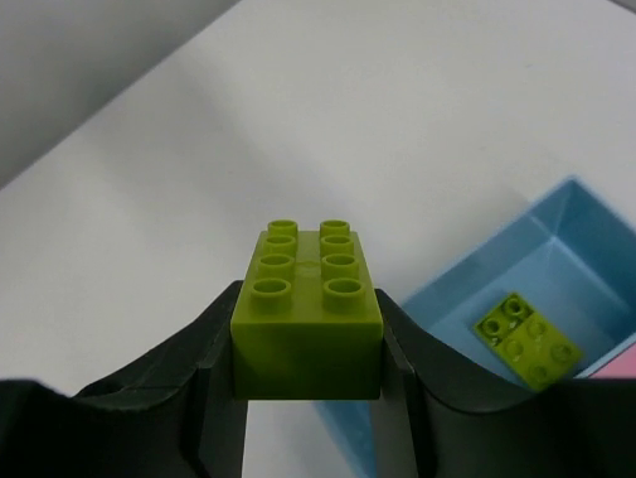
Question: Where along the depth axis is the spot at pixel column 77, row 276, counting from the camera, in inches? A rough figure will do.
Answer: Close to 16 inches.

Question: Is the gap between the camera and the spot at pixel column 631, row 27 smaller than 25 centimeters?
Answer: no

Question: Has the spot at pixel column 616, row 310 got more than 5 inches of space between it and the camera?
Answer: yes

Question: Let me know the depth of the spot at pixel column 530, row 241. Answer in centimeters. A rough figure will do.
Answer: That's 28 centimeters.

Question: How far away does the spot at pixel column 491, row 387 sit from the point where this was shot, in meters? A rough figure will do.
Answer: Its depth is about 0.07 meters.

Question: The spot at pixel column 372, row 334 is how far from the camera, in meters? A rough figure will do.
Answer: 0.10 meters, roughly.

